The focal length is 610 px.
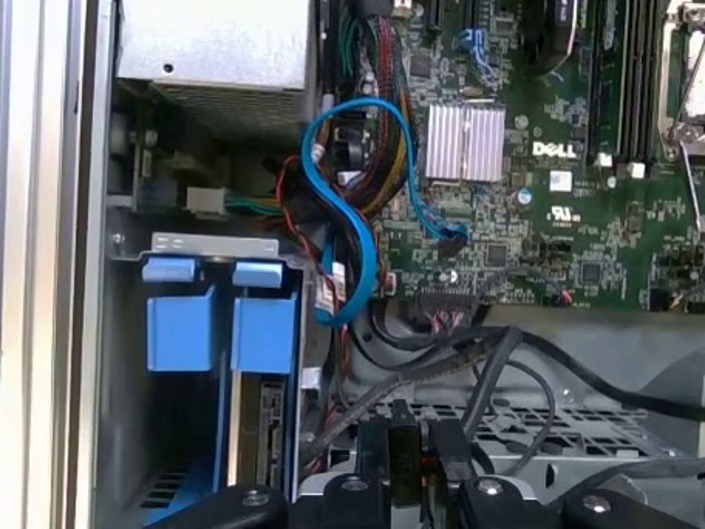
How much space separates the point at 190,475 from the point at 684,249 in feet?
1.000

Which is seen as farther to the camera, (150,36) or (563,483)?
(563,483)

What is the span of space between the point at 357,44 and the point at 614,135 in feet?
0.482

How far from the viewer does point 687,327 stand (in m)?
0.376

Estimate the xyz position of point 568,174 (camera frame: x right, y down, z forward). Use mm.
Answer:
(126, -53, 353)

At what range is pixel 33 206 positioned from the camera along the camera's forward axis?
1.196ft

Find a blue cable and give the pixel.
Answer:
[367, 260]

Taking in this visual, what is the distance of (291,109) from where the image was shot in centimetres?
23.2

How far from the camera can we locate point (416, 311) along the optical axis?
13.92 inches

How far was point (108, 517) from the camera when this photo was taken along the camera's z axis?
0.230 m

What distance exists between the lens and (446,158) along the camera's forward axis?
0.342m

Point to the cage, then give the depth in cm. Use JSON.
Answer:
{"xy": [221, 22], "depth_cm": 20.2}

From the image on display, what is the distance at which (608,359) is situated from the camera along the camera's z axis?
14.75 inches

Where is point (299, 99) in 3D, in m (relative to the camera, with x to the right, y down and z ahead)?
(-0.019, -0.058, 0.217)

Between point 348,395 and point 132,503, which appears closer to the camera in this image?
point 132,503

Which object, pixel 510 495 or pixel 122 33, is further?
pixel 122 33

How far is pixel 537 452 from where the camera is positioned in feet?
0.934

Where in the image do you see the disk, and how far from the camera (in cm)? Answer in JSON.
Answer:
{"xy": [263, 361], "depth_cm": 21.5}

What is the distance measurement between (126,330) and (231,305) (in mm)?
43

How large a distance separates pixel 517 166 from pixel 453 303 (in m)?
0.088
